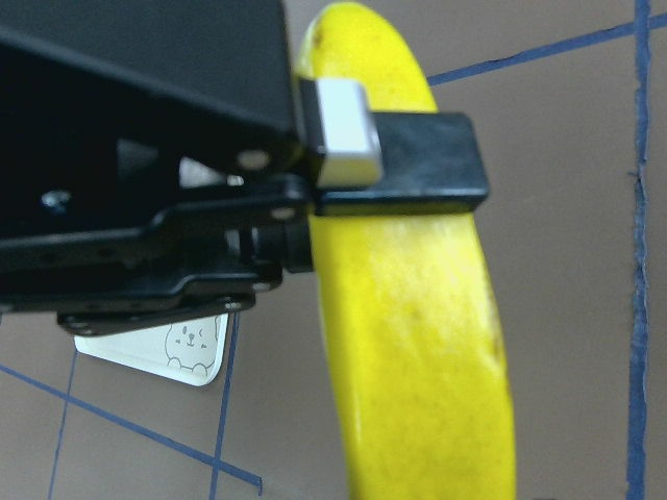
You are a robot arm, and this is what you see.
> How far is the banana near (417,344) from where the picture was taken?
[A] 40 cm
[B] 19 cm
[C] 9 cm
[C] 9 cm
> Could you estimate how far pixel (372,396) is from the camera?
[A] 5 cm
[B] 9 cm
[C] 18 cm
[B] 9 cm
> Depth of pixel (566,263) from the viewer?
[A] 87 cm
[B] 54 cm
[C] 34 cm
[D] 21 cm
[C] 34 cm
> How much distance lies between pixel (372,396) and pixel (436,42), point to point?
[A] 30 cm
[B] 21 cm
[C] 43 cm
[C] 43 cm
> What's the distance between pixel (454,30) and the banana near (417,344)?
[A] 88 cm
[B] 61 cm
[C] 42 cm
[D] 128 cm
[C] 42 cm
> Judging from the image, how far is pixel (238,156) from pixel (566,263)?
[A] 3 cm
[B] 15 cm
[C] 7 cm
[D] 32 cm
[D] 32 cm
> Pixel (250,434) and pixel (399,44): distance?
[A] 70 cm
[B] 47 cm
[B] 47 cm
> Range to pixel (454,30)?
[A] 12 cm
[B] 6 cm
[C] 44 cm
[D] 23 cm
[C] 44 cm
